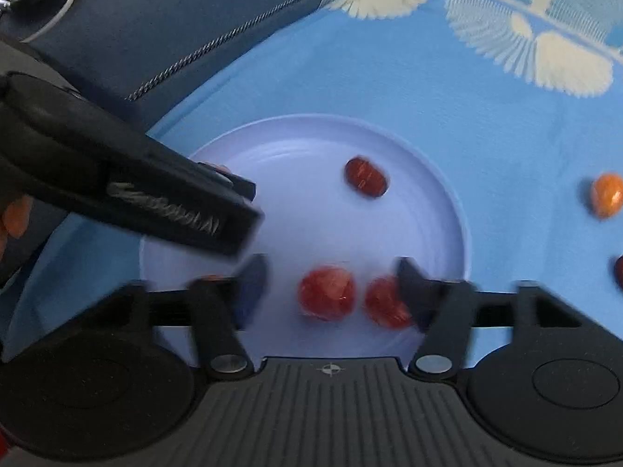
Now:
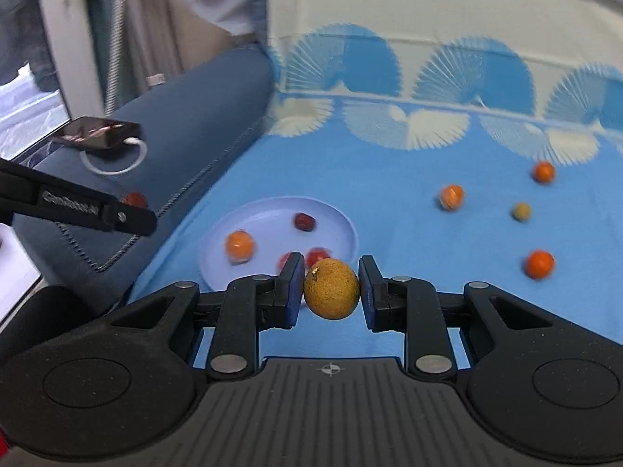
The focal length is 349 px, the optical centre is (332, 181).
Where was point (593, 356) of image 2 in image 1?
on the gripper
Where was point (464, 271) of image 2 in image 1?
hidden
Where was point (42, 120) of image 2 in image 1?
out of view
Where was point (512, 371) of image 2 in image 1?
on the gripper
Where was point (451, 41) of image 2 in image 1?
out of view
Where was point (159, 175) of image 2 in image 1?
[116, 49]
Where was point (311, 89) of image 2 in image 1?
out of view
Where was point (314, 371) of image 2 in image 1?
on the gripper
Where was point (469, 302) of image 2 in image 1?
on the gripper
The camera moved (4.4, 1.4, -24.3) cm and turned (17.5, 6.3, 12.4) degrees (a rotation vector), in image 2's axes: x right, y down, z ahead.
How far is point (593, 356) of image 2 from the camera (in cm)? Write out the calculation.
Same point in image 1: it moves with the camera, so can't triangulate
Estimated depth ≈ 4.9 cm
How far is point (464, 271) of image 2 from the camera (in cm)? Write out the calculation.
Same point in image 1: hidden, so can't triangulate
Estimated depth ≈ 39.5 cm
